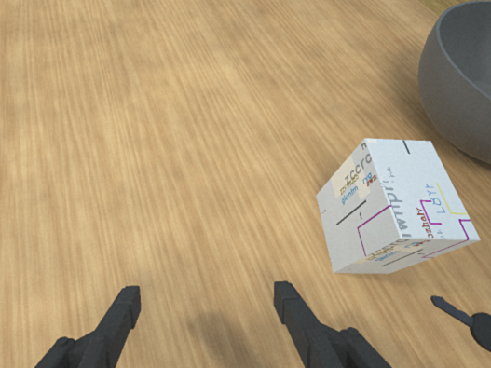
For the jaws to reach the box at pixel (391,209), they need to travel 0.101 metres to the right, 0.053 metres up and 0.005 metres back.
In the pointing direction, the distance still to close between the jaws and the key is 0.023 metres.
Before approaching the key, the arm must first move 0.192 metres to the right and 0.039 metres down.
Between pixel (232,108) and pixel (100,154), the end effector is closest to pixel (100,154).
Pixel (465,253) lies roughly 0.219 metres from the fingertips.
